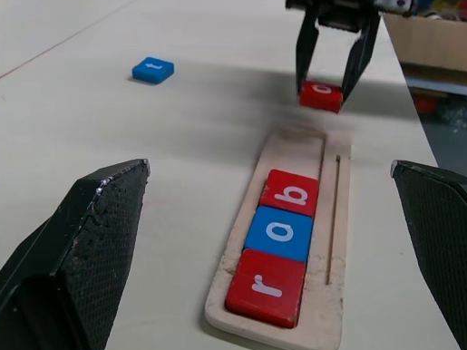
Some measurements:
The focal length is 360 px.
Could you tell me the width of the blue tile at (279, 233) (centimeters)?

roughly 3.1cm

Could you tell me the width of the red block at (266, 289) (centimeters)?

roughly 3.1cm

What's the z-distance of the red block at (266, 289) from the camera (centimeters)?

roughly 16.1cm

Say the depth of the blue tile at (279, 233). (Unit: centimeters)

roughly 18.8cm

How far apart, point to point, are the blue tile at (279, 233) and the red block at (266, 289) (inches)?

roughly 1.3in

